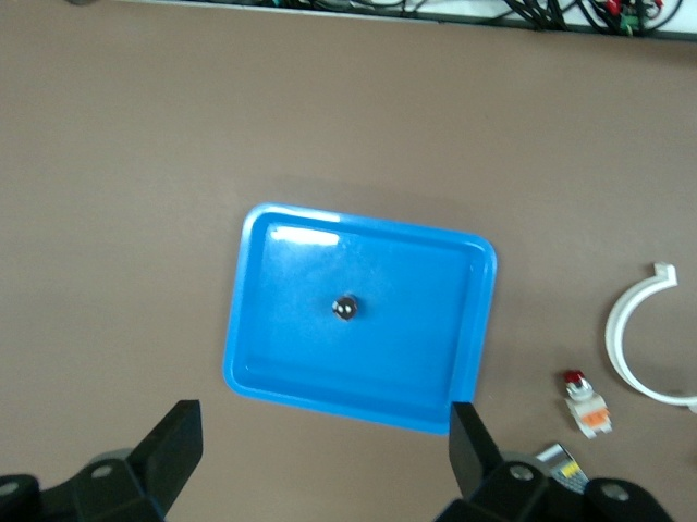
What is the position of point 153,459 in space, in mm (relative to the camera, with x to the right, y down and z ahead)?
(-55, 53, 115)

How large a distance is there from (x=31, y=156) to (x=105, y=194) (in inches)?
4.98

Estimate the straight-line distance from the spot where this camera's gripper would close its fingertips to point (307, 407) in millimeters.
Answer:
427

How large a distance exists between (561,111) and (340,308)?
1.281 feet

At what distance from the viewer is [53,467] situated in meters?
0.626

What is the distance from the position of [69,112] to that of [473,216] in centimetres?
59.4

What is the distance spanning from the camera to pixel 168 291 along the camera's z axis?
1.979ft

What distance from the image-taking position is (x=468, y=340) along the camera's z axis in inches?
21.68

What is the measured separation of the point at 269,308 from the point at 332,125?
0.877 ft

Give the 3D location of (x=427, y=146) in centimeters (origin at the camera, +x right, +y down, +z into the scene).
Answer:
(10.2, -16.1, 56.9)

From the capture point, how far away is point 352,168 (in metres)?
0.577

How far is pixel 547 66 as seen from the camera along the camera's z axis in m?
0.554

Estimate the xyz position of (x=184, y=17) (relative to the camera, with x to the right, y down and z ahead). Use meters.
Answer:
(-0.235, -0.349, 0.588)

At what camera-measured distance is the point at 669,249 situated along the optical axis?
549 mm

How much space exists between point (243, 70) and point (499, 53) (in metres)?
0.348

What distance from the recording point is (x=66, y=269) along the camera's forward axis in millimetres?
614

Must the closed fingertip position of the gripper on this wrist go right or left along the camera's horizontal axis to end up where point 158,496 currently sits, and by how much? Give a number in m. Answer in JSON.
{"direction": "left", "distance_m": 0.045}

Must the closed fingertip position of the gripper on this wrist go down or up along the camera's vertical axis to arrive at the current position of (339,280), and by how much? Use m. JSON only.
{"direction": "up", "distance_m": 0.042}

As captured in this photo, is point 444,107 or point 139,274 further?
point 139,274

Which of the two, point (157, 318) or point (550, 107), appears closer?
point (550, 107)

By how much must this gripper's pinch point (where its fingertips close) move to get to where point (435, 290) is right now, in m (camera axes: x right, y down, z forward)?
(0.123, -0.028, 0.409)

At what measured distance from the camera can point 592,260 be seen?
0.557m

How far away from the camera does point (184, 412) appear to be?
13.7 centimetres

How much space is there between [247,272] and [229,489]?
0.320 m
